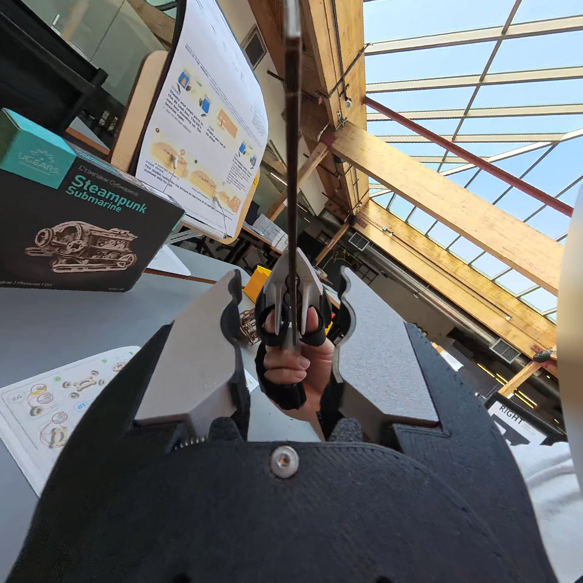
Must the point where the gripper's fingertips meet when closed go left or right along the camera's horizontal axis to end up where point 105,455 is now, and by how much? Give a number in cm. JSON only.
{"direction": "left", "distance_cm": 4.1}

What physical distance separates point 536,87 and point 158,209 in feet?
19.435

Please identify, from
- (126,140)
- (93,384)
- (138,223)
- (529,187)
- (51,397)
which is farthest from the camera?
(529,187)

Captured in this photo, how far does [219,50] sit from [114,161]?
0.302 meters

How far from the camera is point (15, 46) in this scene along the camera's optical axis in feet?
2.469

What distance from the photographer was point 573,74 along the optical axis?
11.131ft

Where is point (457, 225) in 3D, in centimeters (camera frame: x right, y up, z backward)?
(271.7, 107.9, -399.7)

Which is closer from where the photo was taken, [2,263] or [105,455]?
[105,455]

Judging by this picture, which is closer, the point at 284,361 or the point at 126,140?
the point at 284,361

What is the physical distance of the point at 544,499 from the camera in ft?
0.853

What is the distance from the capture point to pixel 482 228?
3895mm

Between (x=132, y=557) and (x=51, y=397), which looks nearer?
(x=132, y=557)

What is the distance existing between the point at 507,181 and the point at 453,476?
5327mm

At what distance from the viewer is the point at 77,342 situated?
0.915 ft

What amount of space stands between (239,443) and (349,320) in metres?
0.058

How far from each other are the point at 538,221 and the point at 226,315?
6.523m

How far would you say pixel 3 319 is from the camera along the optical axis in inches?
9.60

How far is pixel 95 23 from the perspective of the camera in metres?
2.852

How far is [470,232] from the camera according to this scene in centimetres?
393.8

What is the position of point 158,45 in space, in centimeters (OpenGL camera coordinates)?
(-188.9, 348.9, -346.3)

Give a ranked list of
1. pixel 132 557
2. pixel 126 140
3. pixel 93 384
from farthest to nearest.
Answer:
1. pixel 126 140
2. pixel 93 384
3. pixel 132 557

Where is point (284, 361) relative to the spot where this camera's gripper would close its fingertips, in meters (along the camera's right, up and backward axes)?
(-0.006, -0.085, -0.096)

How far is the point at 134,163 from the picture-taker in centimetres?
38.1

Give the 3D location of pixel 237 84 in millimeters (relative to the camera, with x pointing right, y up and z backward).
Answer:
(-113, 433, -512)

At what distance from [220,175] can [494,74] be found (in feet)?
18.268

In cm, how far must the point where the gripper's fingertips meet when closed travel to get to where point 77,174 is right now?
25.6

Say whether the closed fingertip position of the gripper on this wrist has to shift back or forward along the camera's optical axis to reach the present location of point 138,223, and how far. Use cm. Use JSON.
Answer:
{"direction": "forward", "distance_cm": 17.9}
